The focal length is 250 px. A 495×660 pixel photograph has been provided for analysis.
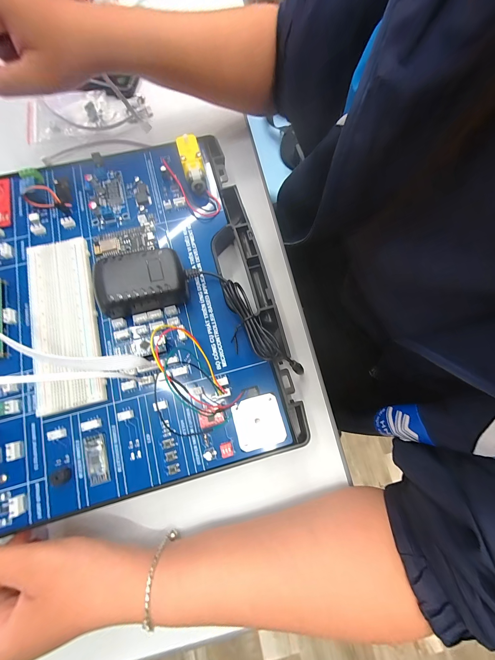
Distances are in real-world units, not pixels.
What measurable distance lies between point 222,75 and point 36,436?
40.4 cm

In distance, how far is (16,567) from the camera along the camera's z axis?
0.170 m

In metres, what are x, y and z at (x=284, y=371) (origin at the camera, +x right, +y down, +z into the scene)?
(0.035, 0.039, 0.239)

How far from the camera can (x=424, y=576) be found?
0.171 metres

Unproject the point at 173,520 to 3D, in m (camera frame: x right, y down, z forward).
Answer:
(-0.069, 0.179, 0.240)

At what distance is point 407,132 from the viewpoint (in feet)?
0.502

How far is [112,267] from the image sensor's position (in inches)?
8.61

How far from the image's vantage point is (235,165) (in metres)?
0.344

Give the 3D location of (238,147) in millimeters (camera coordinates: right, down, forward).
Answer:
(-13, -252, 352)

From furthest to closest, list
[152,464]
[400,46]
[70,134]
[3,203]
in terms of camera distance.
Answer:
[70,134]
[3,203]
[152,464]
[400,46]

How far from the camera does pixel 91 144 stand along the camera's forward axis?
0.342 meters

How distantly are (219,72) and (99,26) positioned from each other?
117mm

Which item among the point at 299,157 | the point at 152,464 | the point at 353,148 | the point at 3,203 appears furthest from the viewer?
the point at 299,157

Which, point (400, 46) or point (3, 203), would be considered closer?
point (400, 46)

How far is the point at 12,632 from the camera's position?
0.160 meters

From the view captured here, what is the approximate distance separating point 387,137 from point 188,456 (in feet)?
0.900

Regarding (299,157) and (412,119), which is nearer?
(412,119)

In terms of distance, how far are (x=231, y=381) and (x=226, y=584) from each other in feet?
0.471

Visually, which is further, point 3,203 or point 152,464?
point 3,203

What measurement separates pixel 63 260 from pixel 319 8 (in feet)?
0.966

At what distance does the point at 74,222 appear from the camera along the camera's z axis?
272 mm

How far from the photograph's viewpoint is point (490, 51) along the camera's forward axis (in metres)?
0.116

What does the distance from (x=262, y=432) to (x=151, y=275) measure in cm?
16.9
